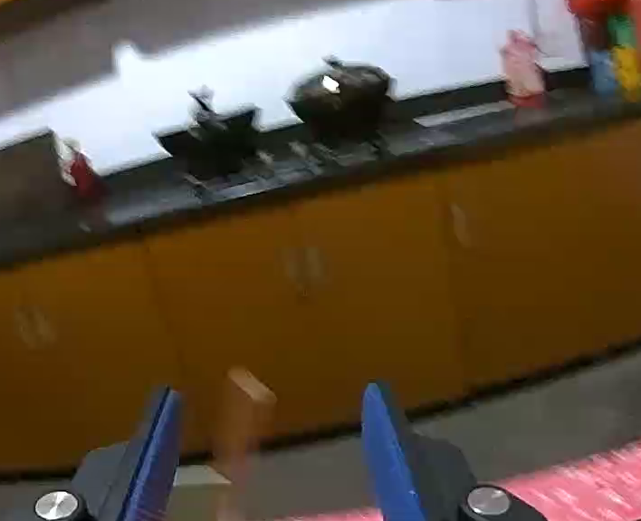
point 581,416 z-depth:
138cm.
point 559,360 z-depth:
154cm.
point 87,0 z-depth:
165cm.
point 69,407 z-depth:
149cm.
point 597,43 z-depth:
171cm.
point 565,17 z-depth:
180cm.
